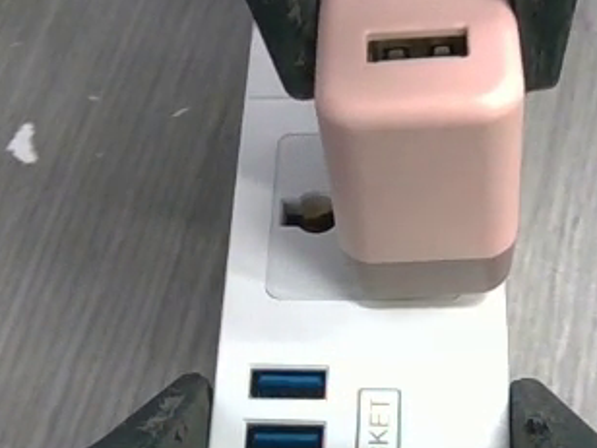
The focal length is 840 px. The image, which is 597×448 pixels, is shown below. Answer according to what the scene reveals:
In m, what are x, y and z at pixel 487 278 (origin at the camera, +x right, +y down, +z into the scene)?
(0.029, 0.008, 0.126)

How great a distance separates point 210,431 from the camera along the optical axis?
0.136m

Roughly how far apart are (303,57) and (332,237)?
4.1 cm

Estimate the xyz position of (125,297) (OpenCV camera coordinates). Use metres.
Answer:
(-0.038, 0.017, 0.187)

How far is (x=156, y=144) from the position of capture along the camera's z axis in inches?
7.97

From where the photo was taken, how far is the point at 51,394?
0.589ft

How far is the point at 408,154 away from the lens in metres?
0.104

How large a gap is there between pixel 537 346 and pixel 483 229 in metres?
0.071

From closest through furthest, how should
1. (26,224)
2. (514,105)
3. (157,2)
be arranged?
(514,105) → (26,224) → (157,2)

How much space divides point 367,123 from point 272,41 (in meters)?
0.021

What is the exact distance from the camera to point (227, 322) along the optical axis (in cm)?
14.2

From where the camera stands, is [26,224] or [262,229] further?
[26,224]

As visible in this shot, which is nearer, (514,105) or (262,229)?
(514,105)

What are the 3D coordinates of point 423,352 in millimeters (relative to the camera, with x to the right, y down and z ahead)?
(20, 21, 133)

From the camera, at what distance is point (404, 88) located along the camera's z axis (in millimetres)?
101

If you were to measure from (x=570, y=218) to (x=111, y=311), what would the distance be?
0.105 meters

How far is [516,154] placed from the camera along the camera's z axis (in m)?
0.106

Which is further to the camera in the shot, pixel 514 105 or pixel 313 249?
pixel 313 249

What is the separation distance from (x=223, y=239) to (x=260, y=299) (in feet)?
0.164

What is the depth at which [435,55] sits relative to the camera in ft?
0.344

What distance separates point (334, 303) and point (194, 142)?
76 mm

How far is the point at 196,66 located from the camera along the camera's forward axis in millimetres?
211

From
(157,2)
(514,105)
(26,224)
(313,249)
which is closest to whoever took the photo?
(514,105)
